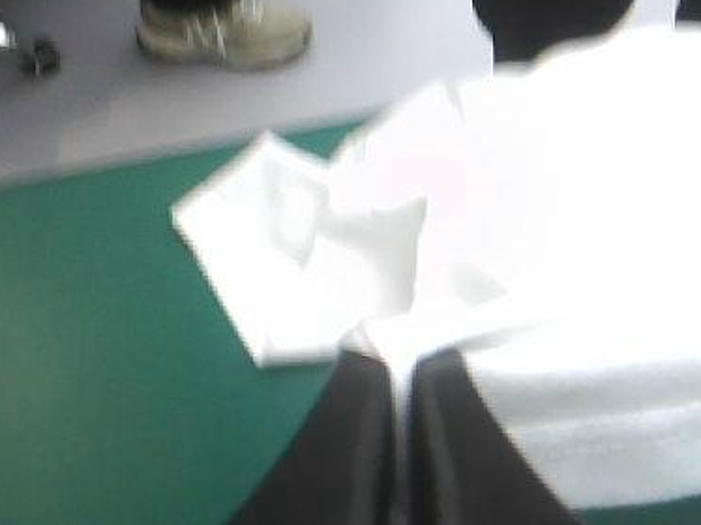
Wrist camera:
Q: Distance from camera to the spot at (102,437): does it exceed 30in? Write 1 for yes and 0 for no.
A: 0
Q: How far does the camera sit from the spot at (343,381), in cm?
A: Seen from the camera, the spot at (343,381) lies at a depth of 10.7cm.
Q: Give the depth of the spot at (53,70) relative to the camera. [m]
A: Looking through the camera, the spot at (53,70) is about 1.612m away.
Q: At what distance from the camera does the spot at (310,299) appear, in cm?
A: From the lens, the spot at (310,299) is about 41.6cm away.
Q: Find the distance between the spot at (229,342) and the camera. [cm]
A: The spot at (229,342) has a depth from the camera of 41.7cm.
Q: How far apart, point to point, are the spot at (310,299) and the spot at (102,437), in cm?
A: As the crow flies, the spot at (310,299) to the spot at (102,437) is 10.3cm.
